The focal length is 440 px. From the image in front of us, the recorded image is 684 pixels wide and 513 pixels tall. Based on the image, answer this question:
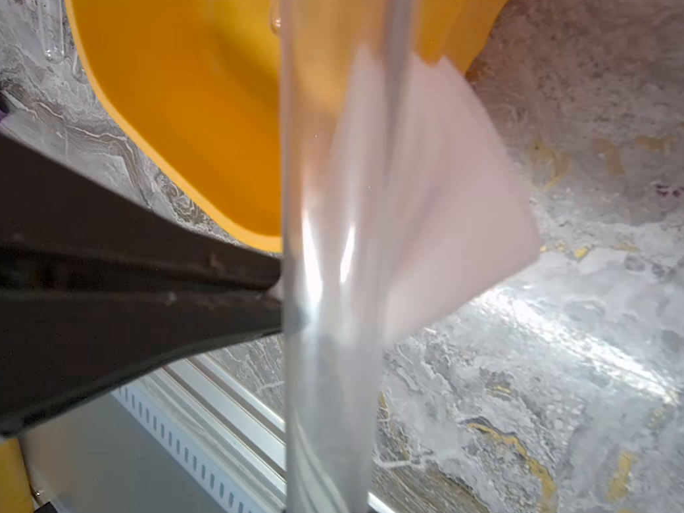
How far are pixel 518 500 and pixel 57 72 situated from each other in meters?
0.396

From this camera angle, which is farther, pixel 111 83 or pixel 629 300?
pixel 111 83

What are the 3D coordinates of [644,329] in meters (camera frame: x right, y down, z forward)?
(0.103, 0.024, 0.155)

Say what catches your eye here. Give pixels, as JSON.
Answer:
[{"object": "tube", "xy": [323, 312]}]

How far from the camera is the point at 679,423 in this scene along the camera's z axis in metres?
0.156

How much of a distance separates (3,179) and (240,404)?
0.854ft

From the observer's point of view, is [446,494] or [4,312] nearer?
[4,312]

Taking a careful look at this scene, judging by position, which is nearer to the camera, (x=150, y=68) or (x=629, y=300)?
(x=629, y=300)

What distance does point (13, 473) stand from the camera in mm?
664

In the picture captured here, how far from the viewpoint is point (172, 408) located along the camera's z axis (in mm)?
359

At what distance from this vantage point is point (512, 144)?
0.542 feet

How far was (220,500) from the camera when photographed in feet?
1.160

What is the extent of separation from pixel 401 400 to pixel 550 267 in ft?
0.315

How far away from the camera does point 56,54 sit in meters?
0.323

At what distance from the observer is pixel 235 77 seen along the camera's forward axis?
0.218m

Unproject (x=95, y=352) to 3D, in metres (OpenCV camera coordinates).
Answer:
(-0.041, 0.015, 0.070)

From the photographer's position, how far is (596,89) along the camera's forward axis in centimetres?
14.8

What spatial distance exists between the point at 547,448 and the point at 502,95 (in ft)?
0.433
